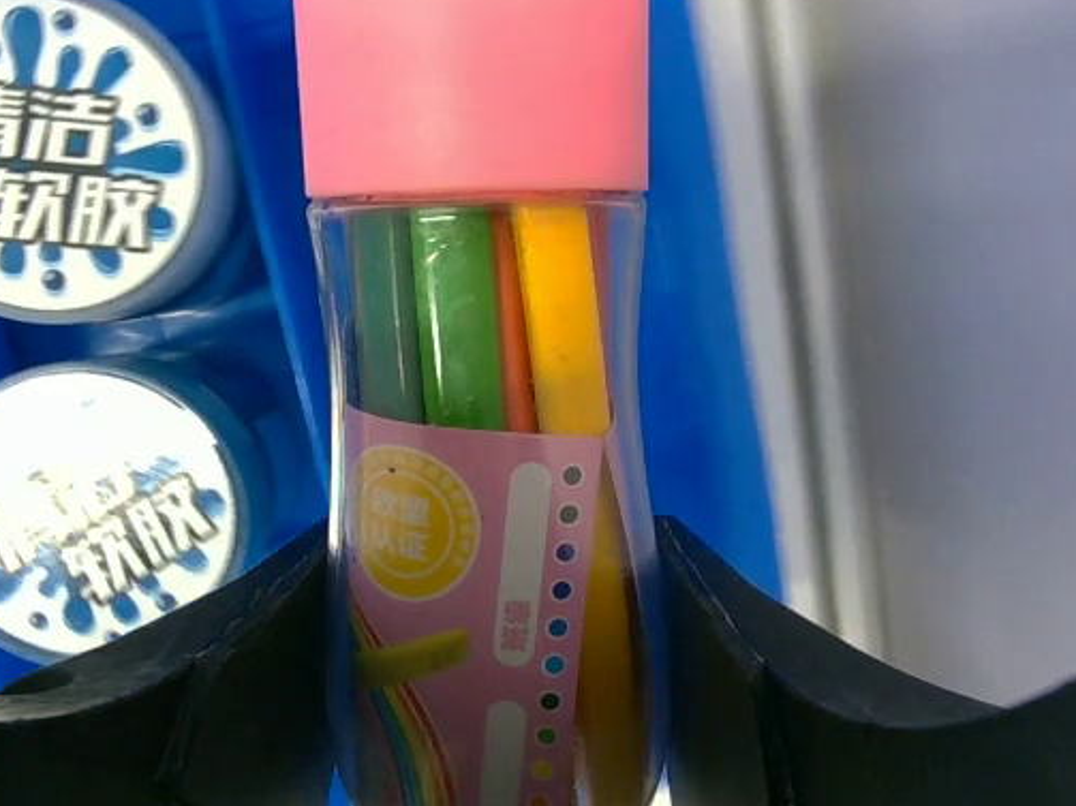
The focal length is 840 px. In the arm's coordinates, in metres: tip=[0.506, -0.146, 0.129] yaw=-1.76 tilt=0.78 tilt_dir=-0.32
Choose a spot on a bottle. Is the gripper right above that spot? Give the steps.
Bottle: at (471, 45)
Going straight down, the gripper lands at: (503, 531)
Gap right in the picture ≈ -0.008 m
Gap up in the picture ≈ 0.066 m
Picture right, in the arm's axes = (cos(yaw), sin(yaw)) = (cos(-1.76), sin(-1.76)) = (-0.188, -0.982)
Picture up, in the arm's axes = (-sin(yaw), cos(yaw)) = (0.982, -0.188)
Move = gap right * picture right + gap up * picture up = -0.008 * (-0.188, -0.982) + 0.066 * (0.982, -0.188) = (0.066, -0.005) m
Goal = tip + move = (0.506, -0.146) + (0.066, -0.005) = (0.572, -0.151) m
Distance to move = sqrt(0.066^2 + (-0.005)^2) = 0.066 m
Lined up (within 0.02 m)? 0.066 >= 0.02, so no
